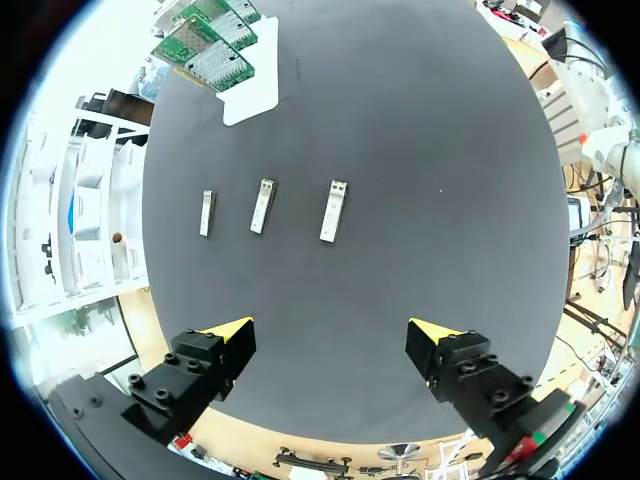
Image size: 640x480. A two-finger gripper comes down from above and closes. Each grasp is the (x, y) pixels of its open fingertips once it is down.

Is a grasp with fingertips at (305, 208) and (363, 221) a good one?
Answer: Yes

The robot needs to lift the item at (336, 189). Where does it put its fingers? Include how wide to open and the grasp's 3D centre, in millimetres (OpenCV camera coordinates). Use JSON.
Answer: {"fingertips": [[316, 207], [353, 215]], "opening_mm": 36, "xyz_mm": [4, -31, 198]}

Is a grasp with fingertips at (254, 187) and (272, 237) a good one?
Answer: No

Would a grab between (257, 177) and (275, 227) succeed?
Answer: No

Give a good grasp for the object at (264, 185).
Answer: [[241, 205], [288, 212]]

